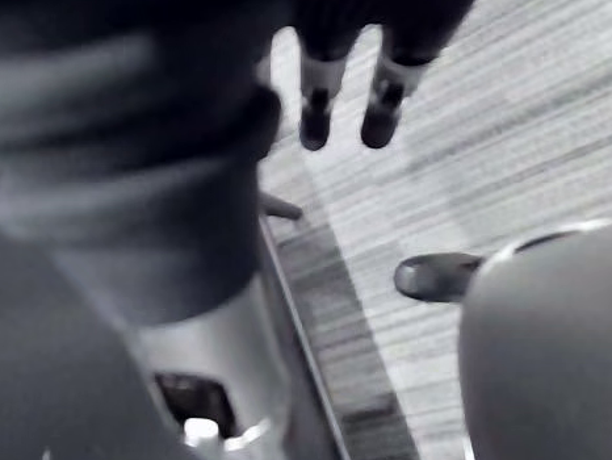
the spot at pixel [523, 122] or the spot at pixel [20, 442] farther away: spot at pixel [523, 122]
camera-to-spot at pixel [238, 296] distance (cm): 7.7
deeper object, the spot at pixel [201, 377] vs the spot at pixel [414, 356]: spot at pixel [414, 356]
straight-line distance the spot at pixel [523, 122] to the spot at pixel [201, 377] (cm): 62.2
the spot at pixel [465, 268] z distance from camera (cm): 56.6
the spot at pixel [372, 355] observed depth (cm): 64.5
